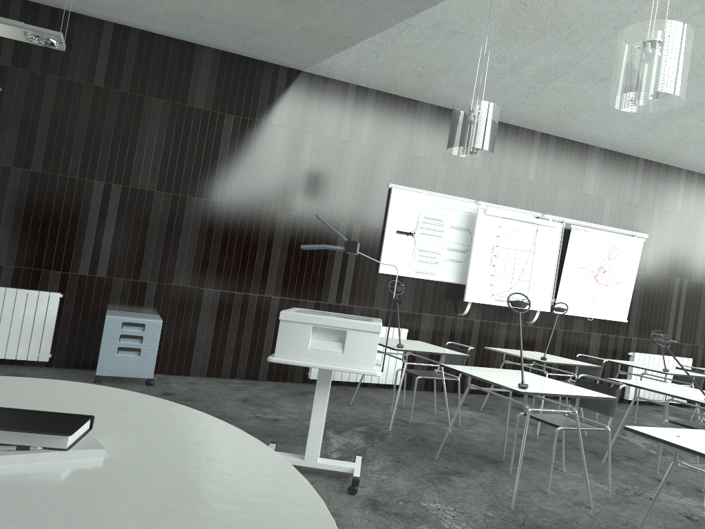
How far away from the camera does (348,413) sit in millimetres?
5297

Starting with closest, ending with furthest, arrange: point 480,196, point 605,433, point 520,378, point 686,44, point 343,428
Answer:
point 686,44
point 520,378
point 343,428
point 605,433
point 480,196

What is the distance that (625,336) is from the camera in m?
8.03

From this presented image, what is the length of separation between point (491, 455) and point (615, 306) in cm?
418

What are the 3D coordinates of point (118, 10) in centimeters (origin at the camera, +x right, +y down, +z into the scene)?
(-202, -219, 527)

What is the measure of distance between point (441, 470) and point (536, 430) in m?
1.98

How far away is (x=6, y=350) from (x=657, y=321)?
772 centimetres

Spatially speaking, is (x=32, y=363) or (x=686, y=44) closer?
(x=686, y=44)

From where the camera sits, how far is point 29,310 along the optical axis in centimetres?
542

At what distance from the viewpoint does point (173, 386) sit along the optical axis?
17.9 feet

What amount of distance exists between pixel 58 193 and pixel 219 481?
5202mm

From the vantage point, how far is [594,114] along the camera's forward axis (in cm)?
710

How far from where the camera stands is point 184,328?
600 cm

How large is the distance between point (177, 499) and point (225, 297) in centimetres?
523

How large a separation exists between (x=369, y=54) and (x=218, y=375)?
3564 millimetres

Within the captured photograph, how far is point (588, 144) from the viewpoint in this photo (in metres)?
7.77

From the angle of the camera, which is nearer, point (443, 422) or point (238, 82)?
point (443, 422)

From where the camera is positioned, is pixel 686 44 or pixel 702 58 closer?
pixel 686 44

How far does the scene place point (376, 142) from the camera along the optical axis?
6.71 meters

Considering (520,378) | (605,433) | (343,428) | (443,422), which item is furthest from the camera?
(605,433)

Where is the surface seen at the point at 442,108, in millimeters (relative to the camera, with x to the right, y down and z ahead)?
(1033, -1792, 7017)

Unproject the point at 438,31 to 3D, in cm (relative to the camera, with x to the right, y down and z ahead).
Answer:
(82, -222, 581)

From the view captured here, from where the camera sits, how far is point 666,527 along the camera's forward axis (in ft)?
11.3
